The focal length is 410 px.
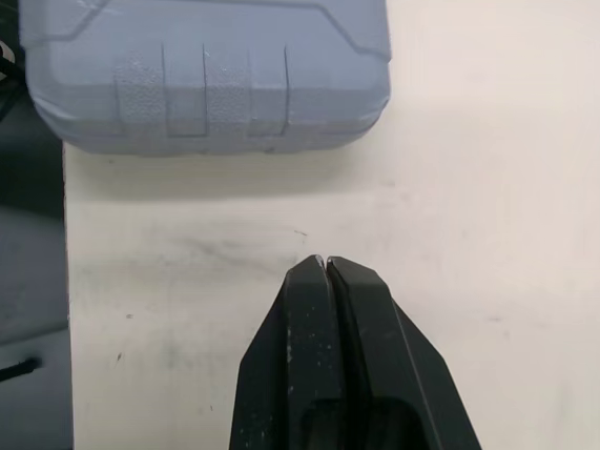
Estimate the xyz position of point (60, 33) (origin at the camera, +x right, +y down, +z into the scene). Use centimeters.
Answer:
(-6.5, -5.2, 11.0)

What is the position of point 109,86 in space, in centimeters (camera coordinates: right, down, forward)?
(-5.2, -3.8, 11.2)

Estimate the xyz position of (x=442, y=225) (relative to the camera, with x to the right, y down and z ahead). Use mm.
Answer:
(63, 0, 183)

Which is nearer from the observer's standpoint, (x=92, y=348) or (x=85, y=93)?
(x=85, y=93)

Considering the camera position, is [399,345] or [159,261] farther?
[159,261]

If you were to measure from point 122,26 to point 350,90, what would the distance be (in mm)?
68

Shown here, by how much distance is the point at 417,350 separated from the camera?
67 millimetres

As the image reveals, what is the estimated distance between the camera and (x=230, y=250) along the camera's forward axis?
0.526 feet

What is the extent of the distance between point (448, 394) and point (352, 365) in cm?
1.5

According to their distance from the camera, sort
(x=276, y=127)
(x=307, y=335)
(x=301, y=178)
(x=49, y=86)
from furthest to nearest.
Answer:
(x=301, y=178) → (x=276, y=127) → (x=49, y=86) → (x=307, y=335)

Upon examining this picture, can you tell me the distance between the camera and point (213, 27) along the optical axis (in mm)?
118

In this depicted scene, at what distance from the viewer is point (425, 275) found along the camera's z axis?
17.9 centimetres

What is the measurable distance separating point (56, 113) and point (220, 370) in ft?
0.338

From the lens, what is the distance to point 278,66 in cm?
12.3

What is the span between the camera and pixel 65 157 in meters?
0.147

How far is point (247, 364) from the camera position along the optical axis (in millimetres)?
66

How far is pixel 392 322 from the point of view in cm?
6.7

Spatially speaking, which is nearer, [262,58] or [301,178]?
[262,58]

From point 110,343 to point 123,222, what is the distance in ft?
0.146

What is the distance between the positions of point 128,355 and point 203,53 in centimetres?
10.8

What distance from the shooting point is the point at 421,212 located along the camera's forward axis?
0.181 m

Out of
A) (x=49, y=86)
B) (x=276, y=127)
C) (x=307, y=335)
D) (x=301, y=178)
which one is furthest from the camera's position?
(x=301, y=178)

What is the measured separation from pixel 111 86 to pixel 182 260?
0.068 m
